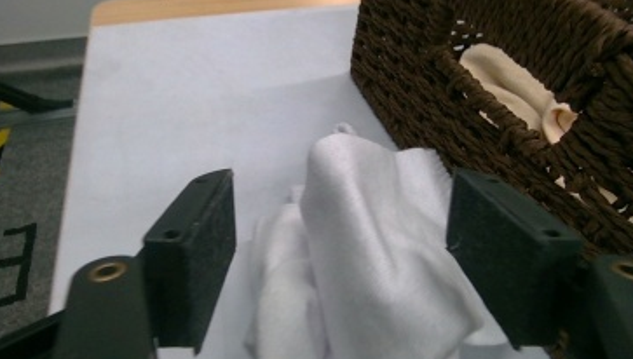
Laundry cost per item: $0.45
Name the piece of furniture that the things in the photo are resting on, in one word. Table
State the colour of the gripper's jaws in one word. Black
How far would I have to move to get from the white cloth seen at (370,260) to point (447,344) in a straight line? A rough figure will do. roughly 3 centimetres
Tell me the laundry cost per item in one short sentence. The laundry cost is $0.45 per item.
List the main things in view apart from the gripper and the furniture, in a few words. White cloth, brown woven basket, cream fabric
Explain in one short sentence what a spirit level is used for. A spirit level is used to check whether a surface is horizontal or vertical.
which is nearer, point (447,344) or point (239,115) point (447,344)
